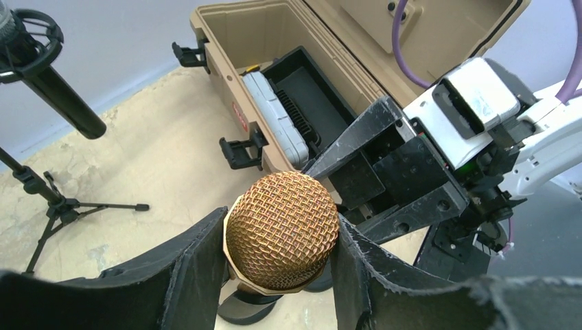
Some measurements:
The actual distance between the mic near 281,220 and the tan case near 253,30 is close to 67.5 cm.
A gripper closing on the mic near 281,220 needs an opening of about 5.0 cm.
